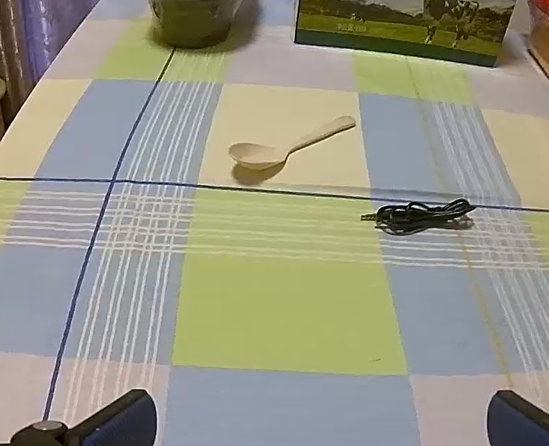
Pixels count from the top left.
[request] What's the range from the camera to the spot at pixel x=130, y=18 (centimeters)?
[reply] 67.2
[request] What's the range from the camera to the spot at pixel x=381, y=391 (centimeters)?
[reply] 30.3
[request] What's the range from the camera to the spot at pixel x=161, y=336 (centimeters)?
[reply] 32.4
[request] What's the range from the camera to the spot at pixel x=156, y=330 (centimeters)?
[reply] 32.8
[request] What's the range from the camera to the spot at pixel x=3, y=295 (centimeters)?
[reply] 33.6
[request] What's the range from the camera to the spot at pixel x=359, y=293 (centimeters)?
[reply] 36.1
